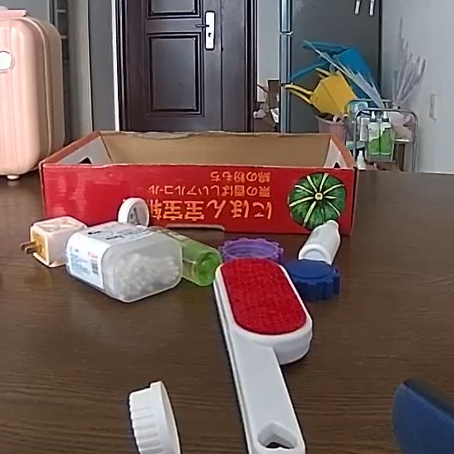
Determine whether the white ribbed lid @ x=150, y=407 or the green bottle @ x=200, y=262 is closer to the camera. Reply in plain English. Should be the white ribbed lid.
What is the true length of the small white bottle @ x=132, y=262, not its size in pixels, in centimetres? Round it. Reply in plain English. Best guess, 10 cm.
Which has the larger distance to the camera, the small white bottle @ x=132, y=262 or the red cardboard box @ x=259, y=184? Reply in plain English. The more distant is the red cardboard box.
